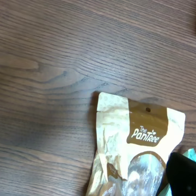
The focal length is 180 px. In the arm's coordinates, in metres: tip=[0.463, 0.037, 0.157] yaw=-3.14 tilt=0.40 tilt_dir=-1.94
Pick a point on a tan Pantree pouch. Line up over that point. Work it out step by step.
Tan Pantree pouch: at (138, 142)
Where the gripper would land: (61, 112)
Offset right in the picture ≈ 0.103 m
Offset up in the picture ≈ -0.038 m
Picture right, in the arm's axes = (cos(yaw), sin(yaw)) = (cos(-3.14), sin(-3.14)) = (-1.000, -0.002)
Picture up, in the arm's axes = (-sin(yaw), cos(yaw)) = (0.002, -1.000)
Move = offset right · picture right + offset up · picture up = 0.103 · (-1.000, -0.002) + (-0.038) · (0.002, -1.000) = (-0.103, 0.038) m
Target = tip + move = (0.463, 0.037) + (-0.103, 0.038) = (0.360, 0.075) m
Distance to move = √((-0.103)² + 0.038²) = 0.110 m
Lined up before moving (within 0.02 m)? 0.110 ≥ 0.02, so no
